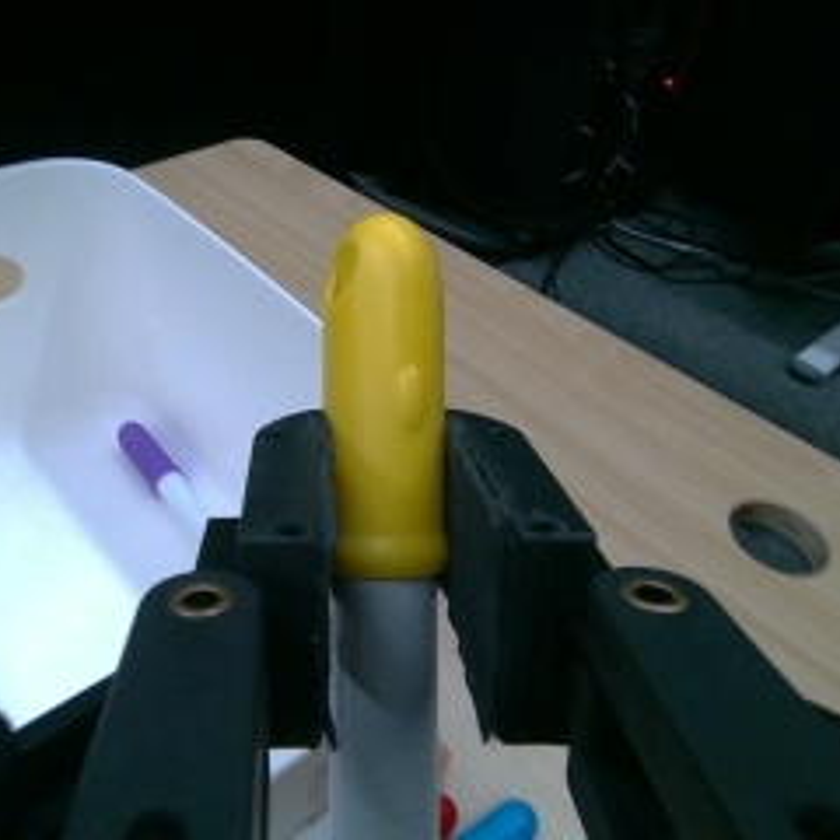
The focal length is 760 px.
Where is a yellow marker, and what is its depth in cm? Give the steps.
Position in the image: (386, 306)
Opposite edges: (381, 215), (386, 579)
Size in the image = sqrt((386 - 381)^2 + (579 - 215)^2) = 364 px
Actual size ≈ 4.8 cm
Distance from the camera = focal length * actual size / size in the image = 760 * 4.8 / 364 = 10.0 cm
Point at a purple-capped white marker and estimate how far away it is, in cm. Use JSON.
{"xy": [145, 449], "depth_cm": 37.6}
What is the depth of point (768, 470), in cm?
42.2
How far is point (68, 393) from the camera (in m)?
0.39
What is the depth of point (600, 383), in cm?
47.0
